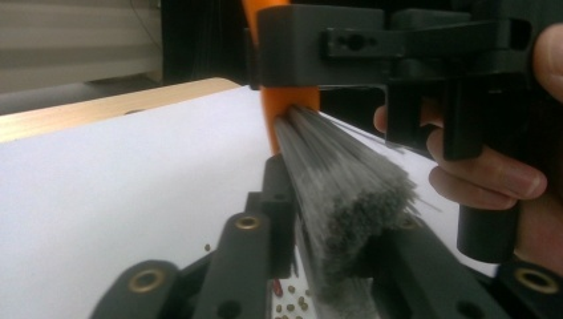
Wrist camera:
Say the depth of the bristle tuft at (341, 200). Use m. Roughly is fine.
0.07 m
Estimate the camera's range to the spot at pixel (207, 166). Use m. Roughly is fine.
0.33 m
How far is the spot at pixel (179, 25) from where the picture was taken (m)? Roughly is fine.
1.34 m
Next, the distance between the bristle tuft at (341, 200) and the spot at pixel (88, 76). Use m. Roughly is fine.
1.61 m
Which is farther from the spot the photo was taken from, the spot at pixel (64, 137) or the spot at pixel (307, 124)?
the spot at pixel (64, 137)
